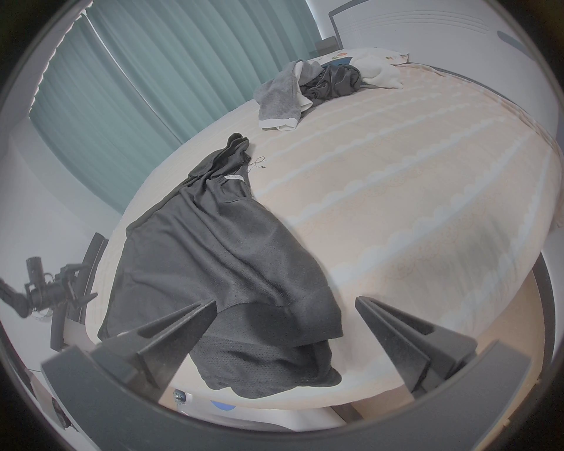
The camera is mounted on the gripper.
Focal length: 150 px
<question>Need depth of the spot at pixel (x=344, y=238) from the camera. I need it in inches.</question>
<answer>I'd estimate 5.2 inches.</answer>
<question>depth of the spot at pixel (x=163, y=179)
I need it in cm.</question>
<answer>60.2 centimeters or so.</answer>
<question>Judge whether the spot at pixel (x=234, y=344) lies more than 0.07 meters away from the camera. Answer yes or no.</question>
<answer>Yes.</answer>
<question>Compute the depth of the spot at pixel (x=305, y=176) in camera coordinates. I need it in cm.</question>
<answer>Roughly 19.6 centimeters from the viewpoint.</answer>
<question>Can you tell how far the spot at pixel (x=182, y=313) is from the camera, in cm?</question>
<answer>Depth: 6.3 centimeters.</answer>
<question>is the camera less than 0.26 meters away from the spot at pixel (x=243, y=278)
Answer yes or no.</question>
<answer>Yes.</answer>
